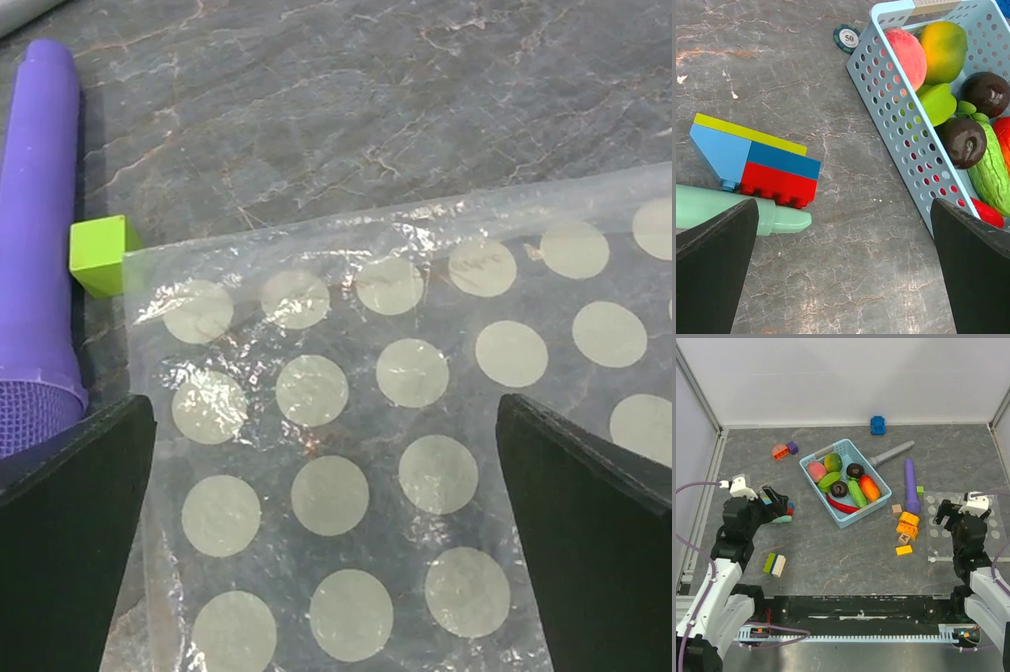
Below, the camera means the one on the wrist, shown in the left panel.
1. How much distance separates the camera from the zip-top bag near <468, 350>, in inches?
Looks like 9.8 in.
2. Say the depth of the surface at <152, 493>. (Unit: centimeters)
Roughly 23.2 cm.
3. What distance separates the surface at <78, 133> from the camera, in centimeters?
Roughly 31.8 cm.
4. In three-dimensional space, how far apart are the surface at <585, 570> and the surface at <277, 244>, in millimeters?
About 208 mm, straight-line.
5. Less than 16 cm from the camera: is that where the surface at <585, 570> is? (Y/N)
Y.
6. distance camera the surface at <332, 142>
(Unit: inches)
11.9 in, roughly.
